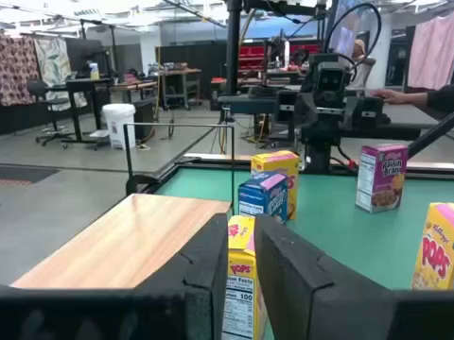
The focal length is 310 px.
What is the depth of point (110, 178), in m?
3.230
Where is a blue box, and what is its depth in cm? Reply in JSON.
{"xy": [262, 192], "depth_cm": 38.3}
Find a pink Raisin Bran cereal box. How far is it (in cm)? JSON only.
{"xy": [382, 169], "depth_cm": 54.6}
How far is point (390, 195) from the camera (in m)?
0.569
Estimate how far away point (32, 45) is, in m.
5.123
